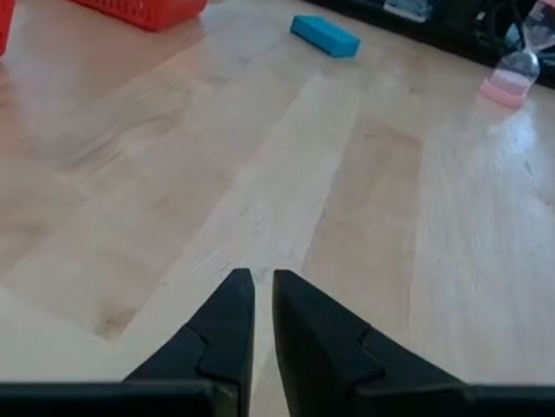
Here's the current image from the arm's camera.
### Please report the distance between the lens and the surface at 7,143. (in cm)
It's roughly 19.5cm from the lens.

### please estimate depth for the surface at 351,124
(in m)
It's 0.323m away.

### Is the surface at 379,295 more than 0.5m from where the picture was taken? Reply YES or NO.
NO.

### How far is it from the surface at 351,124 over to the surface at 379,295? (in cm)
I get 15.7cm.

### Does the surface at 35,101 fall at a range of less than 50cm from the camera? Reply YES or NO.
YES.

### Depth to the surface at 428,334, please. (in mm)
188mm.

